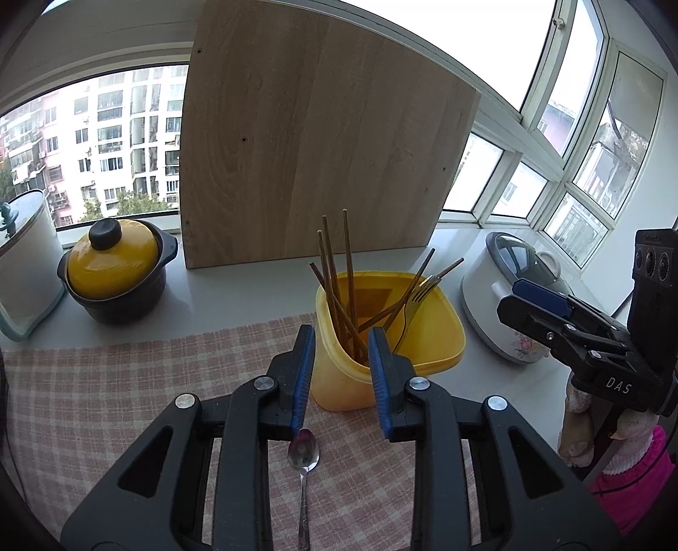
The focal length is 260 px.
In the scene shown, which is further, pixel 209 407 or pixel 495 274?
pixel 495 274

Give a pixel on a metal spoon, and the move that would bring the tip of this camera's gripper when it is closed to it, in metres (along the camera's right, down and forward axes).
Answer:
(304, 453), offset (-0.037, 0.160, 0.092)

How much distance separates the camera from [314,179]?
395 mm

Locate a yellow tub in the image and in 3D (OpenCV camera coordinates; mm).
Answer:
(427, 338), at (101, 81, 281)

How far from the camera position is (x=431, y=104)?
39.2 centimetres

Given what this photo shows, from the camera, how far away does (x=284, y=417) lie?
0.218 ft

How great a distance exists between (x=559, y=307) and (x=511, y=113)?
0.79 m

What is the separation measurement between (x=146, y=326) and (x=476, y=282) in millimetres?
548

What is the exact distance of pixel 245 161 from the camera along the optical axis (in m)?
0.33

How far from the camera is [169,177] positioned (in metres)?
0.39

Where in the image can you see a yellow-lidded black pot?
(114, 275)

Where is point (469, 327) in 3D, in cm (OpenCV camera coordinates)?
(25.7, 11.7, 46.2)

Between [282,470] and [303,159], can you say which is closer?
[282,470]

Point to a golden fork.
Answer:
(417, 292)

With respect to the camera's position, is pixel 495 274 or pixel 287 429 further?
pixel 495 274

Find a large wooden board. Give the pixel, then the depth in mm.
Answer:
(323,139), 357 mm

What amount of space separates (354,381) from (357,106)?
14.57 inches

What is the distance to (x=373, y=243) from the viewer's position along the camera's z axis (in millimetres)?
548

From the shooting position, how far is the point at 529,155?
0.73m

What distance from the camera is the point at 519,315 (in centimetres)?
12.8

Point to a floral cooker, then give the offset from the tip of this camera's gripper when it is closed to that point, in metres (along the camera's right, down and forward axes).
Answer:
(487, 311), offset (0.263, 0.042, 0.277)

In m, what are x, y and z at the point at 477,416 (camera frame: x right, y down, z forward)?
(0.043, 0.047, 0.064)

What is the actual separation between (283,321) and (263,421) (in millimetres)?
304
